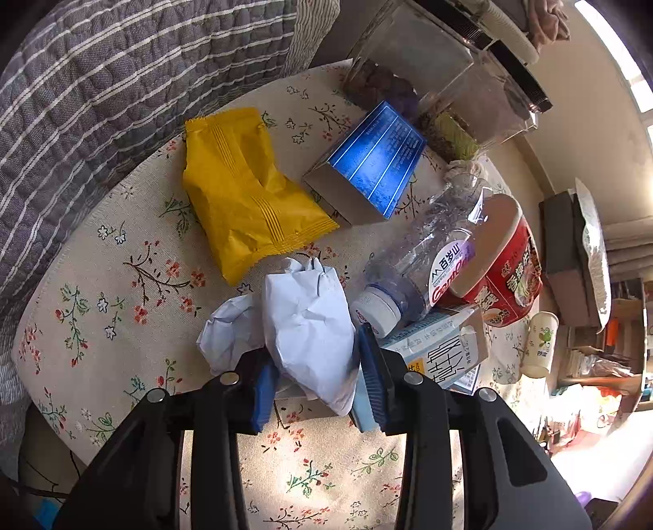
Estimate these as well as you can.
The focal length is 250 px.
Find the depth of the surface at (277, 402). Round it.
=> 15 cm
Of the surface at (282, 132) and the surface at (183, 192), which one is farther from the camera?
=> the surface at (282, 132)
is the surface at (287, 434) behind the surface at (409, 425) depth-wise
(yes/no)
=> yes
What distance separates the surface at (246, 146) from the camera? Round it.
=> 16 cm
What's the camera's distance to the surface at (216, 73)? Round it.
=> 14 cm
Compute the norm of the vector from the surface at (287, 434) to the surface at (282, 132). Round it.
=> 23 cm
